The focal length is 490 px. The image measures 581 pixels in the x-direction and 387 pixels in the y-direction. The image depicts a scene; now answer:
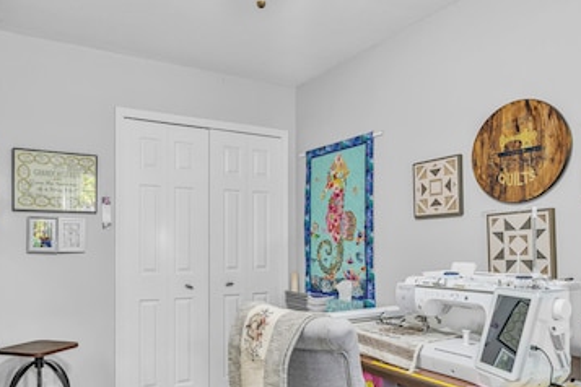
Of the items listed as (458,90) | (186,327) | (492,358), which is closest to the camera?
(492,358)

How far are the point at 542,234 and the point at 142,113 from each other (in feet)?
8.37

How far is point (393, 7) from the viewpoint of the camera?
2833 millimetres

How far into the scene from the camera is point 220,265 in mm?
3626

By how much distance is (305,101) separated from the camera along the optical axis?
402cm

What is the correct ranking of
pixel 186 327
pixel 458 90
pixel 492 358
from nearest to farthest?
pixel 492 358 < pixel 458 90 < pixel 186 327

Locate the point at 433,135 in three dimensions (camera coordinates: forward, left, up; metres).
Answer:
(2.86, -0.80, 0.31)

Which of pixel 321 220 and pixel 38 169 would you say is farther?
pixel 321 220

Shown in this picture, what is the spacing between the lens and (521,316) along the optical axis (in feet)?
5.19

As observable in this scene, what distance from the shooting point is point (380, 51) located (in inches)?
129

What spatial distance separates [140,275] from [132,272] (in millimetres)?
62

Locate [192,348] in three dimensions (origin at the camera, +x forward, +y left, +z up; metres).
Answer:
(3.44, 0.71, -1.13)

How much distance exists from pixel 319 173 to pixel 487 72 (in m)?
1.48

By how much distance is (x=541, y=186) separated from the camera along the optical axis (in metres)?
2.29

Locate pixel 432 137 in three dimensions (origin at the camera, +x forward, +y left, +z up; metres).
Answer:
(2.87, -0.79, 0.31)

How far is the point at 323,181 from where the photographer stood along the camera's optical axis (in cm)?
372

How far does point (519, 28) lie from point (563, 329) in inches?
57.9

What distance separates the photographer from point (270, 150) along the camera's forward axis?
13.0ft

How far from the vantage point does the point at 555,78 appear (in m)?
2.28

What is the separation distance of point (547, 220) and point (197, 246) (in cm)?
225

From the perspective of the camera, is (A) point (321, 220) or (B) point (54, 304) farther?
(A) point (321, 220)

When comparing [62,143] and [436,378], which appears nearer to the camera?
[436,378]

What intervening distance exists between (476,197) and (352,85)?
130cm
